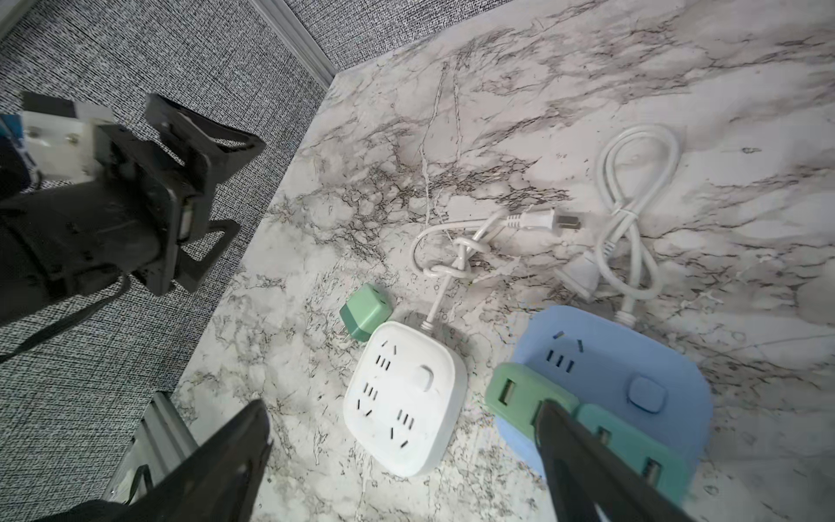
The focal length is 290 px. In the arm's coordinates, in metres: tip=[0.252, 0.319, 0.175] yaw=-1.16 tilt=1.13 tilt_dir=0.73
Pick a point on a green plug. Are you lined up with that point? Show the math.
Green plug: at (364, 316)
Where the gripper would land if it went straight down: (520, 438)
Error right in the image: about -0.144 m
Error up in the image: about 0.107 m
Image right, in the arm's axes = (cos(yaw), sin(yaw)) = (cos(-1.16), sin(-1.16)) = (0.399, -0.917)
Image up, in the arm's axes = (-sin(yaw), cos(yaw)) = (0.917, 0.399)
Move = error right * image right + error up * image up = -0.144 * (0.399, -0.917) + 0.107 * (0.917, 0.399) = (0.041, 0.175) m
New position = tip + move = (0.252, 0.319) + (0.041, 0.175) = (0.293, 0.494) m
Distance to move = sqrt(0.041^2 + 0.175^2) = 0.180 m
Lined up (within 0.02 m)? 0.180 >= 0.02, so no
